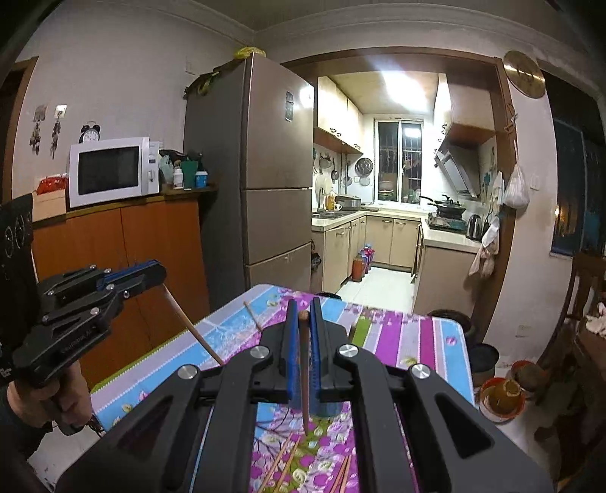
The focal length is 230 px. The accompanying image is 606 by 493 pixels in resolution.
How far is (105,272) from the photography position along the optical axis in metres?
0.13

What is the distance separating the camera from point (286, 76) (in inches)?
38.94

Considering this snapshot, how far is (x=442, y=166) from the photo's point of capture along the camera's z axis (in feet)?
8.41

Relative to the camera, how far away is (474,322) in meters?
1.36

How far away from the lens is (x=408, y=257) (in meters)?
2.97

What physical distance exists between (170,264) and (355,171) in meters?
3.13

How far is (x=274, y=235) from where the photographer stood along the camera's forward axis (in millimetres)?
1176

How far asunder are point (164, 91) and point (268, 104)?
72.1 cm

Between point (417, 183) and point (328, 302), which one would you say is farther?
point (417, 183)

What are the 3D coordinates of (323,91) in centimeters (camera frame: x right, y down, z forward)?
(18.6, -154.1, 187.3)

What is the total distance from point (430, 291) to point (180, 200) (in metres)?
1.74

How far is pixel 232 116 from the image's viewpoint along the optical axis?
36.61 inches

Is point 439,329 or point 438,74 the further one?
point 438,74

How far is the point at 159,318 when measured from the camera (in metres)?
0.89

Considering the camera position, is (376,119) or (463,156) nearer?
(463,156)

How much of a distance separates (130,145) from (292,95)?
87.1 centimetres

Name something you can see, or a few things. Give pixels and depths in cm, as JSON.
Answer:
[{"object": "holder", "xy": [330, 407], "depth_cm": 34.3}, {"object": "tall fridge", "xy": [261, 170], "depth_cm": 101.2}, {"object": "orange cabinet", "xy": [144, 243], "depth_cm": 80.1}, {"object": "microwave", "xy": [113, 170], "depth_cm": 61.2}]

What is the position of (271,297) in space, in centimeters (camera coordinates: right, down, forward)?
(-11.8, 16.7, 82.4)
